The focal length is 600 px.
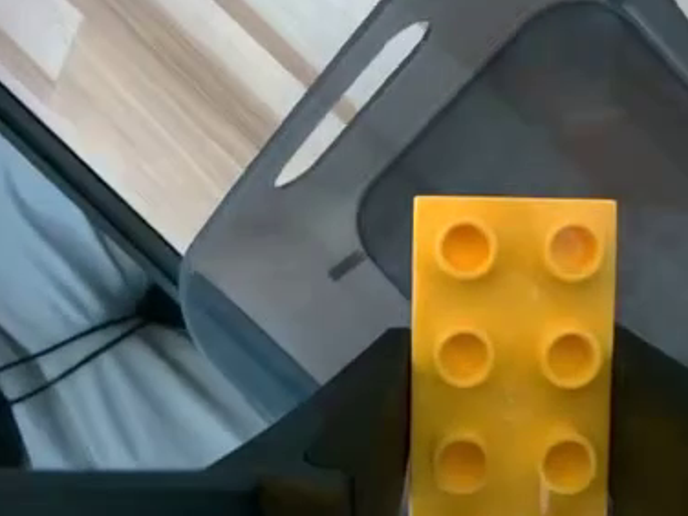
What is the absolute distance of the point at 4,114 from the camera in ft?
0.981

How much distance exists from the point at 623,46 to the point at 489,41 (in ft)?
0.136

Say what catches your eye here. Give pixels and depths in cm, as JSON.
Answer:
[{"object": "yellow block", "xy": [511, 359], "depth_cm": 8.7}]

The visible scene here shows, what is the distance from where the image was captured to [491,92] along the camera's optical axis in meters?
0.192

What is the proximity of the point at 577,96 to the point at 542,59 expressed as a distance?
0.016 metres

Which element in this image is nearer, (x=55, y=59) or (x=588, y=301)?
(x=588, y=301)

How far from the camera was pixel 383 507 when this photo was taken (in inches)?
3.07

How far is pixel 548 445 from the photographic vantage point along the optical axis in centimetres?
8.4

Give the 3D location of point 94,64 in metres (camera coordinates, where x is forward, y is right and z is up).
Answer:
(0.262, -0.101, 0.080)

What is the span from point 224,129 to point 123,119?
0.164ft

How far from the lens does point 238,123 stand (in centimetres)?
24.1

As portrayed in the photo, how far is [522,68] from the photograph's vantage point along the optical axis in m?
0.184

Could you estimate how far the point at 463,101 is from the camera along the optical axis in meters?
0.197

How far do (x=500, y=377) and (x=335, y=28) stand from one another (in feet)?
0.518

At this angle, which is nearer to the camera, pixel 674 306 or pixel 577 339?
pixel 577 339

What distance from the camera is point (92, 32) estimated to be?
25.6cm

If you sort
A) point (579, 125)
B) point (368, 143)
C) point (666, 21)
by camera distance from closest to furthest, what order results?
point (666, 21), point (579, 125), point (368, 143)

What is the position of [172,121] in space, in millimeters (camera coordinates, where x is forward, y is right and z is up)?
(255, -68, 56)
